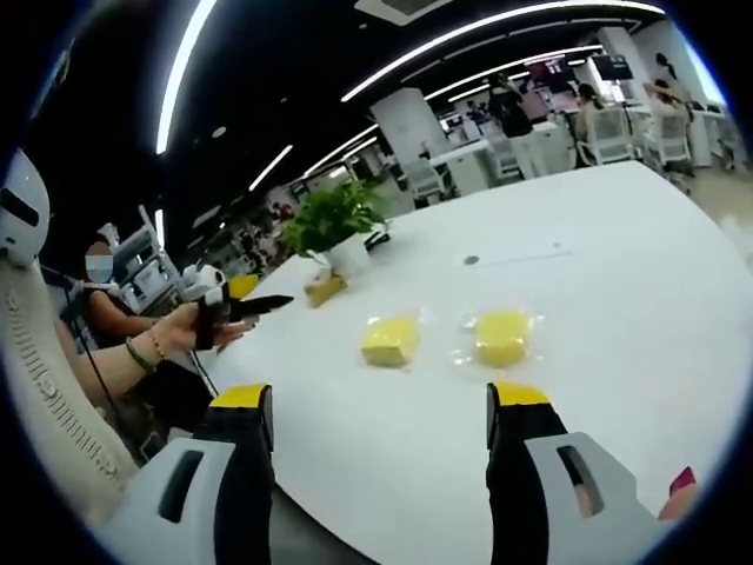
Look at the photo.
**If the potted plant is going to bump into the rounder block located at (502, 337) by moving sideways, it has to move which way in the picture, left or right?**
right

**Which side of the rounder block located at (502, 337) is the midpoint between the rounder block located at (502, 337) and the potted plant, right or left?**
left

**When painting this scene from back to front, would the rounder block located at (502, 337) be painted after the potted plant?**
yes

**If a second camera were placed far out along the first camera's view direction, facing back at it, which object would it see as more distant, the squarer block located at (392, 339) or the potted plant?**
the squarer block

